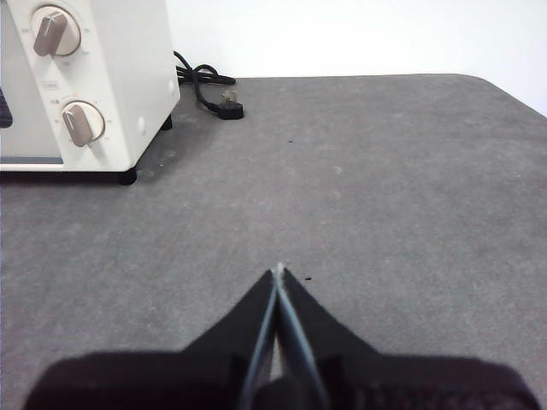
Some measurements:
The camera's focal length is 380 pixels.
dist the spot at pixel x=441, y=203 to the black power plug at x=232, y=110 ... 316 millimetres
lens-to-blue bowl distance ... No blue bowl in view
